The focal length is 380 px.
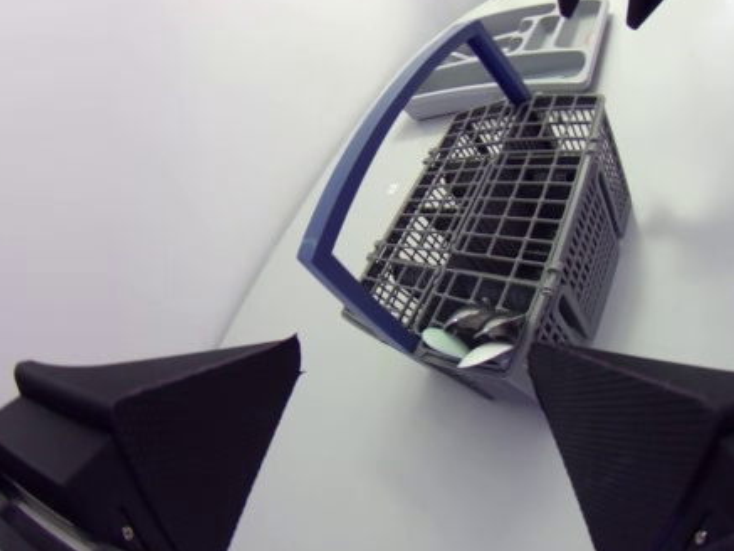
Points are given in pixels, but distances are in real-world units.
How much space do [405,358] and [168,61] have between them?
2.139ft

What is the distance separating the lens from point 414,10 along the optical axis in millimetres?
901

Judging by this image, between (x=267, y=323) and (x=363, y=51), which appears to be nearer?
(x=267, y=323)

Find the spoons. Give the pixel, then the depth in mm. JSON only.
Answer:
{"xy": [481, 333], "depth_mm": 181}

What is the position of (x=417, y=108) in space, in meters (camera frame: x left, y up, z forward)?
(-0.080, 0.280, 0.590)

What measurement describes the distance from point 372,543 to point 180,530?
0.310m

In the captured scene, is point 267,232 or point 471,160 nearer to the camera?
point 471,160

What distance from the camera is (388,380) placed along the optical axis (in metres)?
0.381

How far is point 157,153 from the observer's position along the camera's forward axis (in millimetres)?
578

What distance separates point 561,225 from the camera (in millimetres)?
195

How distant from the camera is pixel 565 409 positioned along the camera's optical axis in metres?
0.081

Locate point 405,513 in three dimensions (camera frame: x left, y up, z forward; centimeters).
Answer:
(-2.7, -20.9, 28.6)

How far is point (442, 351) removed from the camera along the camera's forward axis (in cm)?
18.8

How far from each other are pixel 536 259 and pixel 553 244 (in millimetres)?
14

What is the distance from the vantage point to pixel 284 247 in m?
0.713

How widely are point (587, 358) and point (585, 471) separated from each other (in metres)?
0.028

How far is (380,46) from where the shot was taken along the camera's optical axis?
848 millimetres

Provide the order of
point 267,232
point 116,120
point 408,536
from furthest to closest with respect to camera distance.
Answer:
1. point 267,232
2. point 116,120
3. point 408,536
